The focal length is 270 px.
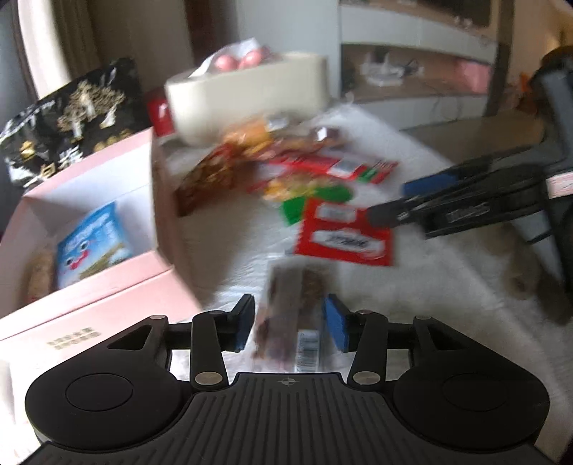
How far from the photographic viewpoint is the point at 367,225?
21.3cm

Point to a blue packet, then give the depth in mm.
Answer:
(91, 243), 203 mm

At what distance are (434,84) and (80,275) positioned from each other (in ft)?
7.06

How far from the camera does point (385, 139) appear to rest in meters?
0.33

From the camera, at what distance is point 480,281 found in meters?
0.16

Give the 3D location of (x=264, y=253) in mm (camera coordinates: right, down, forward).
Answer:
(-18, 14, 208)

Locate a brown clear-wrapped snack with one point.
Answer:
(287, 315)

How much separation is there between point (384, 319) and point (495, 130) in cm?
241.1

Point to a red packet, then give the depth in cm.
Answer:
(344, 233), 20.9 cm

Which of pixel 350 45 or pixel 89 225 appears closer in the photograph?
pixel 89 225

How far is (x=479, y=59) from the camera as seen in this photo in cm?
130.0

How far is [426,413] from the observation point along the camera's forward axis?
0.144 ft

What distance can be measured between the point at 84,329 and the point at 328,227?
7.79 inches

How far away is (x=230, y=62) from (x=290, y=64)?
0.08m

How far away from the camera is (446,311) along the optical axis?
0.15m

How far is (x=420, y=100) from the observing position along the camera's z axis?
1.35m

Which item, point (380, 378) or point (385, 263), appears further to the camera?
point (385, 263)

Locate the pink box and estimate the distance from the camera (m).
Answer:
[107, 286], 0.123 m

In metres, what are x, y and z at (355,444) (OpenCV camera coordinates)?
(0.013, 0.041, 0.039)

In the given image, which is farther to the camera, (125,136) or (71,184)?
(125,136)

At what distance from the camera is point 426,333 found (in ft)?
0.25
